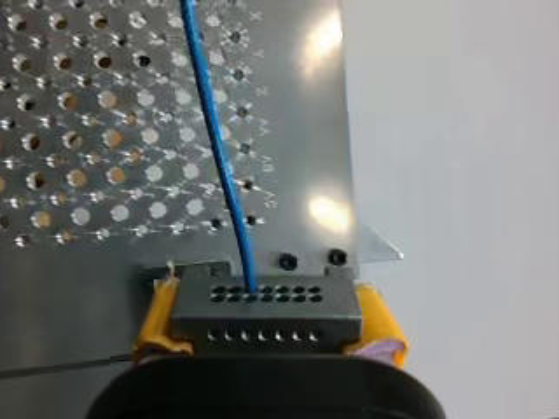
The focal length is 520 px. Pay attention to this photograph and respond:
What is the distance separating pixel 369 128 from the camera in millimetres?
319

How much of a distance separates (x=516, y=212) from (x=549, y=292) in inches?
2.41

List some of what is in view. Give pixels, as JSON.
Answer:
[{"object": "small dark connector", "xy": [266, 309]}, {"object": "blue cable", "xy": [220, 149]}]

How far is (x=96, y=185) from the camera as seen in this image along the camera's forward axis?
0.907 ft

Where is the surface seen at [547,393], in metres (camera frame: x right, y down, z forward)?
(0.185, 0.127, 0.368)

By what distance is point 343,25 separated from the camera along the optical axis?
308 mm

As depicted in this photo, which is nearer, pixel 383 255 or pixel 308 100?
pixel 308 100

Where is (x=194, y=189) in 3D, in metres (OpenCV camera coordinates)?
(-0.046, -0.011, 0.287)

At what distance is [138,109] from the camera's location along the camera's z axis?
27.9 centimetres

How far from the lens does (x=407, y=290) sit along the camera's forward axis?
1.106ft

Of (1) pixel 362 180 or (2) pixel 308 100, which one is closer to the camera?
(2) pixel 308 100

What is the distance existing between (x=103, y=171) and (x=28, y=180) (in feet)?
0.12

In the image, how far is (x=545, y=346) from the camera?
36.3 cm

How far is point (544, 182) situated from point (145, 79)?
25.8cm

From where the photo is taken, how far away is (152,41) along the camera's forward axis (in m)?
0.28

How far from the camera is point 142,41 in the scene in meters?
0.28

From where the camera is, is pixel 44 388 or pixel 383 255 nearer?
pixel 44 388

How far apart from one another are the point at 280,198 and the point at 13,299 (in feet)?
0.50
